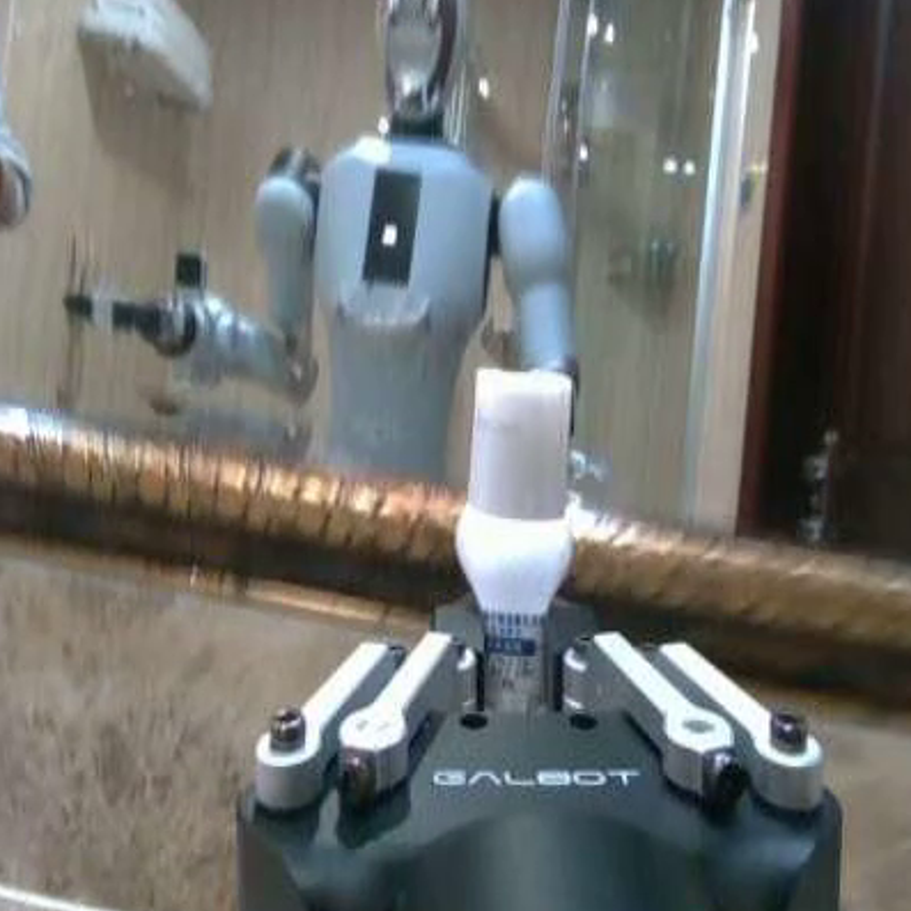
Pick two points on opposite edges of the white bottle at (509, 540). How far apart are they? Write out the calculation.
Physical size ≈ 3.1 cm
Edge pixels: (457, 540), (570, 540)
Size in pixels = 570 - 457 = 113 px
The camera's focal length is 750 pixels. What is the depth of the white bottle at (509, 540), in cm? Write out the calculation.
Depth = focal length * physical size / size in pixels = 750 * 3.1 / 113 = 20.6 cm
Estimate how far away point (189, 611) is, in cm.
36.7
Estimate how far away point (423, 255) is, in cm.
116.3
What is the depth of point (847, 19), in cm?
143.3
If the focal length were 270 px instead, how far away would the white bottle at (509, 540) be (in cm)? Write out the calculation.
Depth = focal length * physical size / size in pixels = 270 * 3.1 / 113 = 7.4 cm
